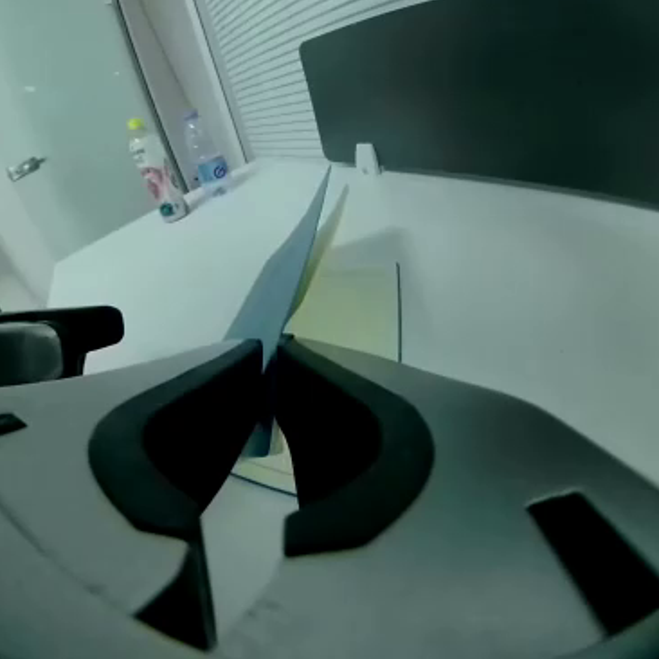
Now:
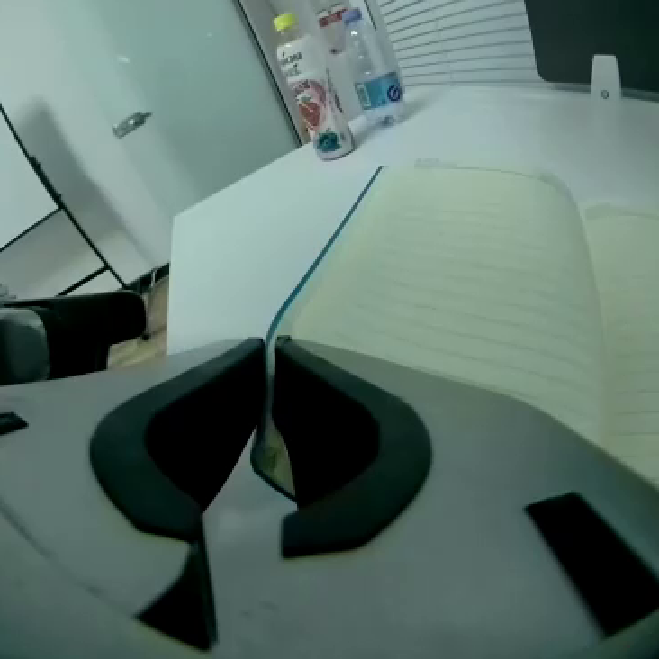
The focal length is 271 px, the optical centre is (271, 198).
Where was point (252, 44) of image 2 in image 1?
[146, 101]
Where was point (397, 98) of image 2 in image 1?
[222, 175]
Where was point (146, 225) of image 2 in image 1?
[35, 270]
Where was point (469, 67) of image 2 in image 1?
[289, 146]
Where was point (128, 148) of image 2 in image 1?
[21, 192]
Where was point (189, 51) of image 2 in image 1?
[87, 103]
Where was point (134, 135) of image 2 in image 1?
[27, 180]
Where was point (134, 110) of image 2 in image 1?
[29, 155]
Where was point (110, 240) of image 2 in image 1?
[0, 283]
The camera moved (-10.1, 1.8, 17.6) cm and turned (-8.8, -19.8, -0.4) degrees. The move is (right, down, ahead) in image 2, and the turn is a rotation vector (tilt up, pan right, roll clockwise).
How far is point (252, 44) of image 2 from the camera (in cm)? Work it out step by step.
In image 1: (146, 101)
Lens distortion: too large to triangulate
Depth by eye: about 135.6 cm
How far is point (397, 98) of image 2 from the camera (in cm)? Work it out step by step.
In image 1: (222, 175)
Lens distortion: too large to triangulate
Depth by eye: about 39.1 cm
